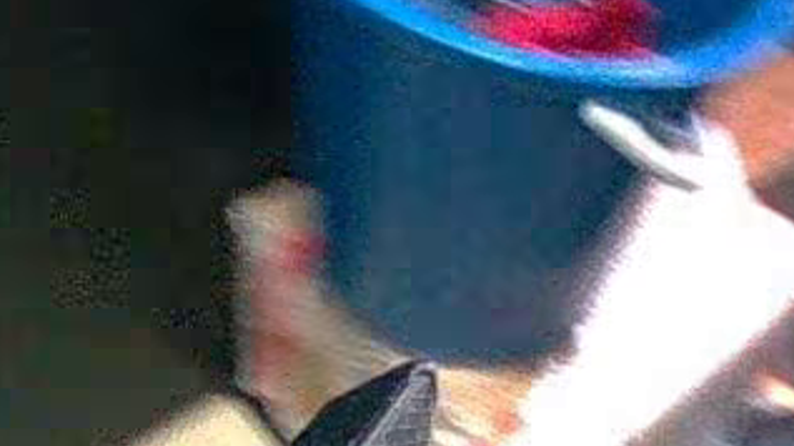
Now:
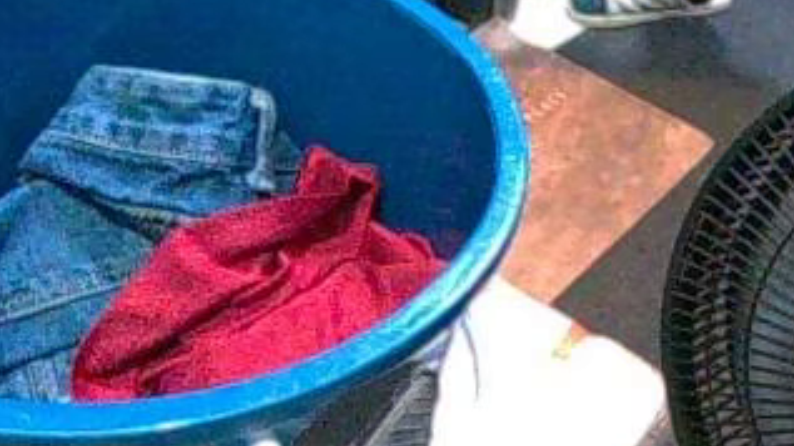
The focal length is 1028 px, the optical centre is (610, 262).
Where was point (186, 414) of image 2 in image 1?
[587, 68]
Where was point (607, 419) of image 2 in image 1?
[769, 269]
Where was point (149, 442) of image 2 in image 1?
[561, 80]
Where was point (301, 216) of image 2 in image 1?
[594, 24]
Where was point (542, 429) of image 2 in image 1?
[716, 264]
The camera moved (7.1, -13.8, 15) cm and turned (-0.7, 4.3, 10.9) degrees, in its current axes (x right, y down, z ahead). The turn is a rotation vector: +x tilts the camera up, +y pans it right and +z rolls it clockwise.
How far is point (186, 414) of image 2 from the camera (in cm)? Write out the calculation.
In image 1: (587, 68)
Lens distortion: small
Without the rotation = (587, 68) rotated by (0.7, -4.3, -10.9) degrees = (472, 69)
Shift in y = 69 − 414 = -345 px
Pixels from centre = 69 − 262 = -193 px
Depth = (focal length × move down − pixels from centre × move ahead) / shift = (1028 × (-13.8) − (-193) × 15) / (-345) = (-14186.4 − (-2895)) / (-345) = -11291.4 / (-345) = 32.7 cm
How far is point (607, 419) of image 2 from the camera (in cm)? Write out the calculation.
In image 1: (769, 269)
Lens distortion: small
Without the rotation = (769, 269) rotated by (0.7, -4.3, -10.9) degrees = (689, 234)
Shift in y = 234 − 419 = -185 px
Pixels from centre = 234 − 262 = -28 px
Depth = (focal length × move down − pixels from centre × move ahead) / shift = (1028 × (-13.8) − (-28) × 15) / (-185) = (-14186.4 − (-420)) / (-185) = -13766.4 / (-185) = 74.4 cm
